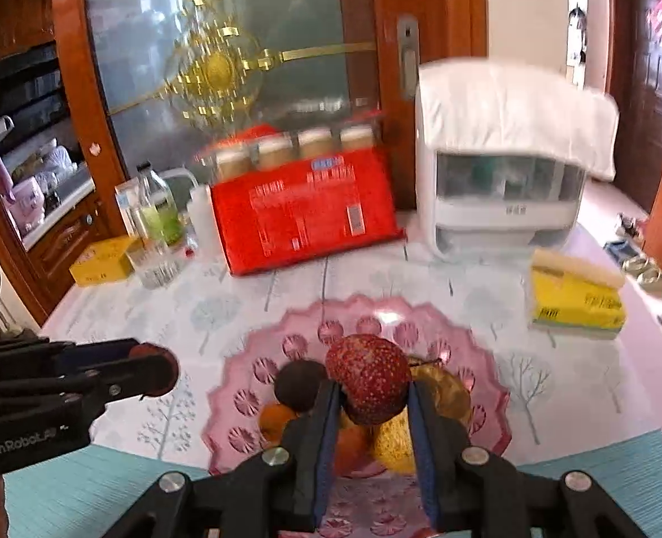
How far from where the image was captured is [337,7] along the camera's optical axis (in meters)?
0.497

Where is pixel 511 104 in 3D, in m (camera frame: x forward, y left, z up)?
(0.360, -0.220, 0.217)

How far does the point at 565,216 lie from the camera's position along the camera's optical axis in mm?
432

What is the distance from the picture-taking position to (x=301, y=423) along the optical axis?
9.5 cm

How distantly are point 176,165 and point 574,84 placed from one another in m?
0.772

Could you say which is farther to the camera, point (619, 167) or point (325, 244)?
point (619, 167)

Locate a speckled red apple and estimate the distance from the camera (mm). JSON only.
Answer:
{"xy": [369, 377], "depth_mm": 111}

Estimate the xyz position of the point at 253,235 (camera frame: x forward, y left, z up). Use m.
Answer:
(0.530, 0.122, 0.054)

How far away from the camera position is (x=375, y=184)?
538mm

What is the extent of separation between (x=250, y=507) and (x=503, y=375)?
1.198ft

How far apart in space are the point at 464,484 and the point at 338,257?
51.7 centimetres

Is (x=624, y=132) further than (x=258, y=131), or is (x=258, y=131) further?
(x=624, y=132)

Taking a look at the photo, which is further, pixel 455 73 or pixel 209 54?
pixel 209 54

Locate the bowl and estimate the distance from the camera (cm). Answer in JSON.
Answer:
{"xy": [237, 397], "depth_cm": 32.2}

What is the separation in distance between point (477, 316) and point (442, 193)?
17.5 cm

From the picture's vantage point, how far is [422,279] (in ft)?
1.649

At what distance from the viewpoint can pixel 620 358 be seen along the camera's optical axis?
0.318 meters

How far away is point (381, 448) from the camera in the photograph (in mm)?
256

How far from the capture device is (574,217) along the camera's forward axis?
1.437 ft
